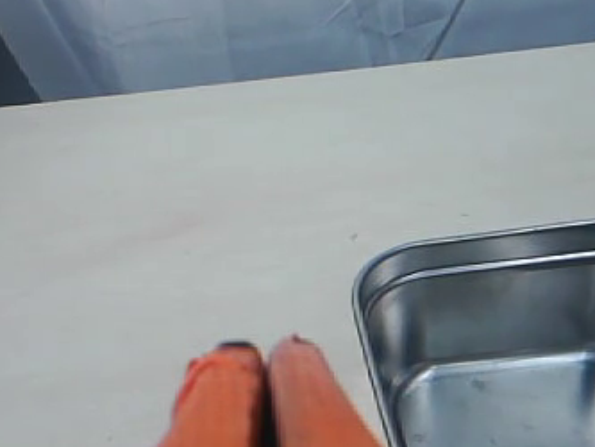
Could you estimate how far the spot at pixel (192,134) is from the camera (mm)? Number only. -> 603
How far is the spot at pixel (563,437) located from the spot at pixel (513,371) (mm)? Number only. -> 40
Using depth, how far is the spot at pixel (288,161) from the spot at pixel (520,385) (mm)? Number only. -> 227
In three-dimensional space, how far apart are the spot at pixel (170,360) and the spot at pixel (192,134) (mm)? Number only. -> 226
How far away from the viewer does the spot at pixel (288,161) sit (mm)? Number only. -> 562
Say whether the spot at pixel (170,360) is located less than 700 mm from the camera that shot this. -> yes
Estimate how far from the lens the spot at pixel (124,376) is. [mm] Number only. -> 408
